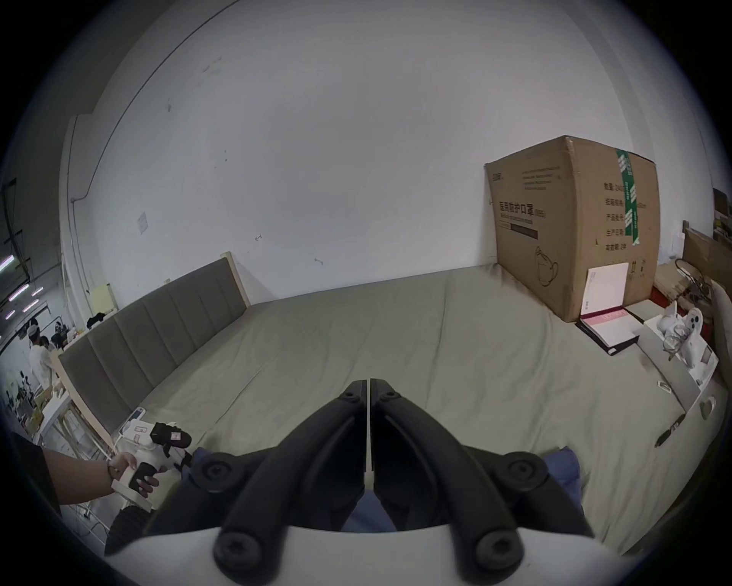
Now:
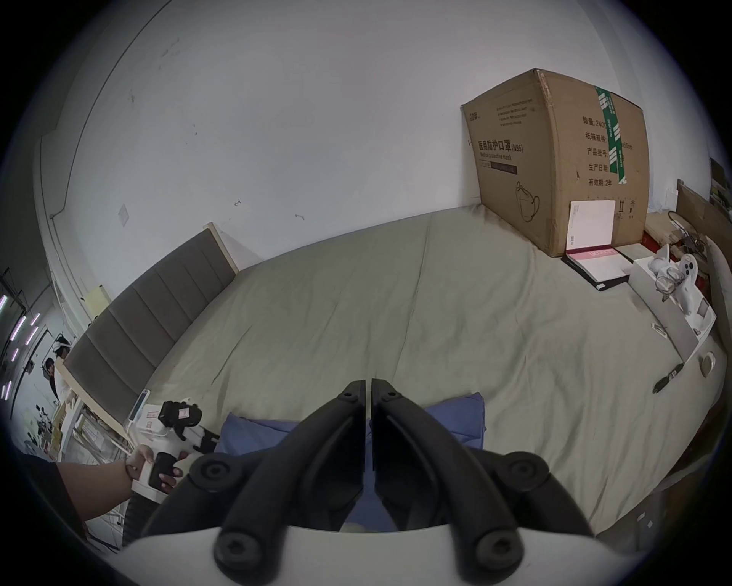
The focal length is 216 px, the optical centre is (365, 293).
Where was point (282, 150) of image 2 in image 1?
[309, 193]
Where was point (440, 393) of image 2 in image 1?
hidden
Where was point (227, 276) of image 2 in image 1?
[238, 309]
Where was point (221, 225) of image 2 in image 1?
[239, 256]
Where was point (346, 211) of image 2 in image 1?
[365, 261]
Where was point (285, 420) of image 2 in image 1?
hidden
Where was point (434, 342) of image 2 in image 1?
[455, 410]
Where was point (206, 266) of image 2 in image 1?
[218, 294]
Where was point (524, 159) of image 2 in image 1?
[545, 225]
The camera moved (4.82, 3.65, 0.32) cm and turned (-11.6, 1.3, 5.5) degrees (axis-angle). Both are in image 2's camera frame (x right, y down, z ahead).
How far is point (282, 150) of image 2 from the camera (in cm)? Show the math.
In image 1: (309, 193)
Lens distortion: too large to triangulate
Depth by eye ≈ 87.0 cm
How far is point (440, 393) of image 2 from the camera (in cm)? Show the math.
In image 1: hidden, so can't triangulate
Depth by eye ≈ 29.2 cm
